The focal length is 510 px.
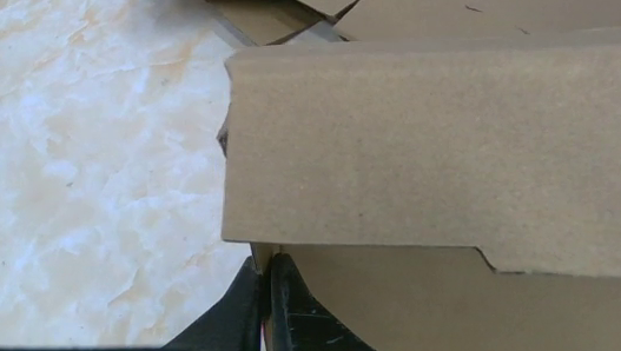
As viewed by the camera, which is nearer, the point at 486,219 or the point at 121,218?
the point at 486,219

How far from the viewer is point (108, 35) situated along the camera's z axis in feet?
1.310

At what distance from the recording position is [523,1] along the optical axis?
34.5cm

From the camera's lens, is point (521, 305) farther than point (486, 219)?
Yes

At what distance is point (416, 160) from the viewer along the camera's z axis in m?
0.097

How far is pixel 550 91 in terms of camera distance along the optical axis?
0.098 meters

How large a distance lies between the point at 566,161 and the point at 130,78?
339mm

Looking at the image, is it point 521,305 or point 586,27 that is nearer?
point 521,305

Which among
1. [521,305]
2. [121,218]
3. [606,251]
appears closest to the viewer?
[606,251]

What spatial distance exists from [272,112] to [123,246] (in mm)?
237

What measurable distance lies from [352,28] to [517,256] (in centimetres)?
27.1

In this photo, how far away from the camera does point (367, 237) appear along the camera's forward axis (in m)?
0.096

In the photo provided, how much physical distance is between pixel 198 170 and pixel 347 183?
0.245m

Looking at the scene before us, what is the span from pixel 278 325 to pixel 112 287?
230mm

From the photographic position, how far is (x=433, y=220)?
0.096 m

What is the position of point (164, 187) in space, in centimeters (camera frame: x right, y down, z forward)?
(-9.5, 0.8, 32.2)

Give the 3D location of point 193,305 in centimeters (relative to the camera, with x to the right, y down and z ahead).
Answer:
(-6.6, 7.4, 28.1)

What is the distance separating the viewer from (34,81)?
1.243ft

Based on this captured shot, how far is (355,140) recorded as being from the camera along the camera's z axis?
0.097 m

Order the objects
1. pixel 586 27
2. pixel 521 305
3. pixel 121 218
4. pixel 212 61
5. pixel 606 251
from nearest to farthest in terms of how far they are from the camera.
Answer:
pixel 606 251, pixel 521 305, pixel 121 218, pixel 586 27, pixel 212 61

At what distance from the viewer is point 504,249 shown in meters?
0.094

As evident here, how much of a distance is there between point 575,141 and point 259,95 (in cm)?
5.8

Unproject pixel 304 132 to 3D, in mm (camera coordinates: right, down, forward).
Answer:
(-1, -8, 98)
